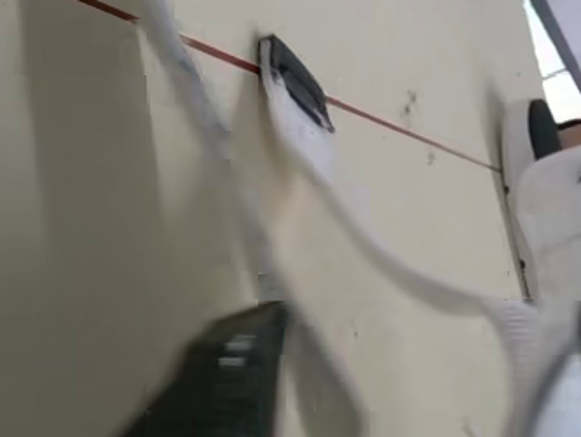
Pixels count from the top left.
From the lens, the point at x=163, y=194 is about 13 centimeters away.
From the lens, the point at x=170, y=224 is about 13 centimeters away.
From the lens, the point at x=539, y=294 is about 34 centimeters away.
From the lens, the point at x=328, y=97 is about 21 centimeters away.
